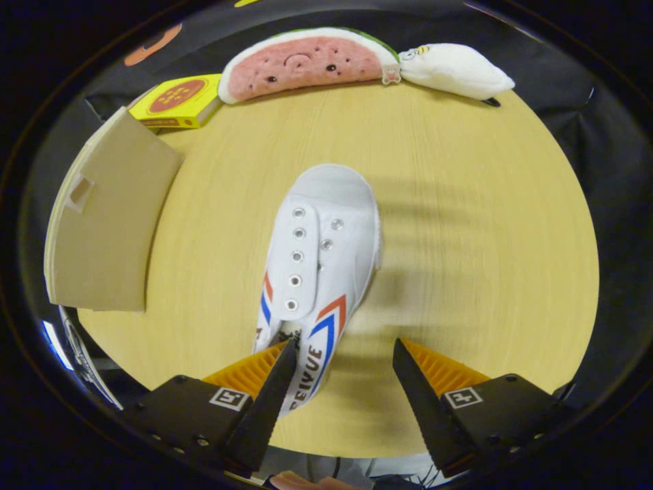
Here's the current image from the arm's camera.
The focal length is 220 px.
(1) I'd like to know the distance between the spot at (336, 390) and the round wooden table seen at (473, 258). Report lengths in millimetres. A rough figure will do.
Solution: 178
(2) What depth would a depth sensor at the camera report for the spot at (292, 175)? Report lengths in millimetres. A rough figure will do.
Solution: 211
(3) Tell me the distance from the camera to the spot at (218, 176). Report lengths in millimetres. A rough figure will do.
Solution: 234
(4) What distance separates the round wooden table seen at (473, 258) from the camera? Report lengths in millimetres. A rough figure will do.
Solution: 159
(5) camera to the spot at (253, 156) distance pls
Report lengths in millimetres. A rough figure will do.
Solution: 234
